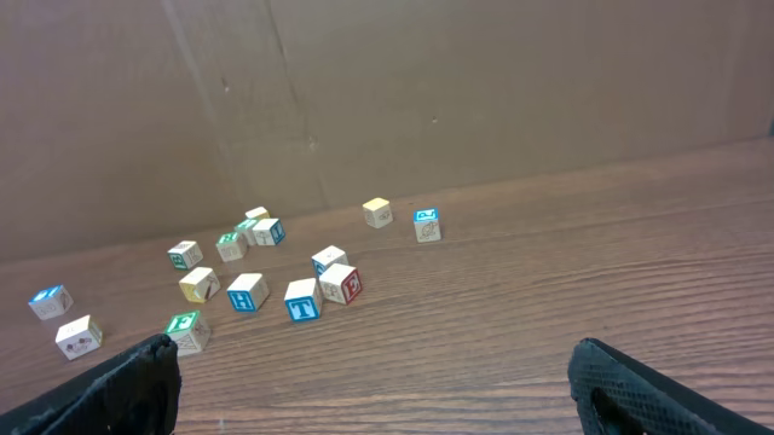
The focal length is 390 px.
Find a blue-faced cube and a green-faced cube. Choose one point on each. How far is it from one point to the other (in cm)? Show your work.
Blue-faced cube: at (248, 289), depth ~ 42.7 cm
Green-faced cube: at (186, 330), depth ~ 38.4 cm
Difference across the image ~ 5.7 cm
Depth difference = 42.7 - 38.4 = 4.3 cm
Total distance = sqrt(difference across the image**2 + depth difference**2) = sqrt(5.7**2 + 4.3**2) = 7.1 cm
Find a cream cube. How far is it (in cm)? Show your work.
Position in the image: (79, 336)
Edges: (72, 321), (85, 352)
Size in pixels = sqrt((85 - 72)**2 + (352 - 321)**2) = 34 px
Real size ~ 3.8 cm
Depth = focal length * real size / size in pixels = 390 * 3.8 / 34 = 43.6 cm
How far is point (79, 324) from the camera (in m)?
0.432
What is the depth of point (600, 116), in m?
0.564
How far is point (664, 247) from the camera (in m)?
0.391
